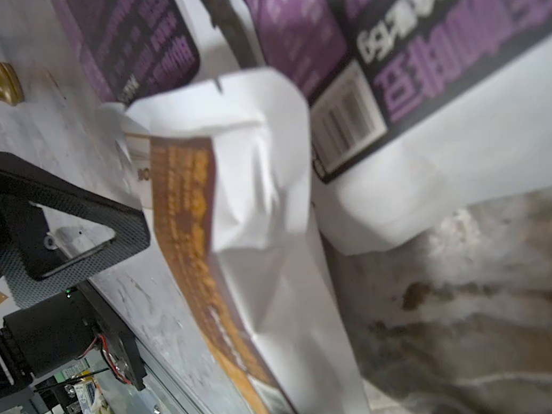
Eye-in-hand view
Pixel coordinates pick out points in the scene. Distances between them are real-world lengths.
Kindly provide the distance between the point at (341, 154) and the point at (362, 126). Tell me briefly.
Estimated: 0.8 cm.
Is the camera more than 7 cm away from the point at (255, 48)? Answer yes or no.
Yes
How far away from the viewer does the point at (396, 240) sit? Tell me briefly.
Close to 7.5 cm.
